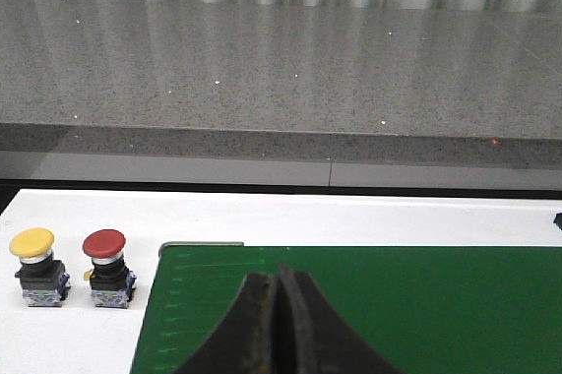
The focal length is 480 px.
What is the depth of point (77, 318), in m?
0.473
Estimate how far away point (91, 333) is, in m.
0.458
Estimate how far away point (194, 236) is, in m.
0.579
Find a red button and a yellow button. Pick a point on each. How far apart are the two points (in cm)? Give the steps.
Red button: at (103, 244), depth ≈ 45.1 cm
Yellow button: at (31, 242), depth ≈ 45.0 cm
Offset across the image ≈ 6.6 cm
Depth offset = 45.1 − 45.0 = 0.1 cm
Straight-line distance = √(offset across the image² + depth offset²) = √(6.6² + 0.1²) = 6.6 cm
